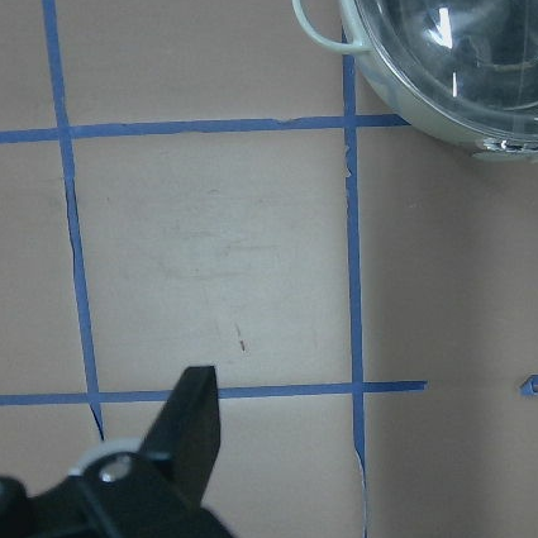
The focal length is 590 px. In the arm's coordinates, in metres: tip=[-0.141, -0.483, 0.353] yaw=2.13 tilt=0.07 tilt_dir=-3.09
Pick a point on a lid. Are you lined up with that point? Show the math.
Lid: pixel (528, 61)
Where the gripper would land: (362, 219)
Error right in the image ~ 0.124 m
Error up in the image ~ 0.122 m
Image right, in the arm's axes = (cos(yaw), sin(yaw)) = (cos(2.13), sin(2.13)) = (-0.531, 0.848)
Image up, in the arm's axes = (-sin(yaw), cos(yaw)) = (-0.848, -0.531)
Move = error right * image right + error up * image up = 0.124 * (-0.531, 0.848) + 0.122 * (-0.848, -0.531) = (-0.169, 0.040) m
Target = tip + move = (-0.141, -0.483) + (-0.169, 0.040) = (-0.310, -0.443) m
Length of the move = sqrt((-0.169)**2 + 0.040**2) = 0.174 m
Lined up (within 0.02 m)? 0.174 >= 0.02, so no
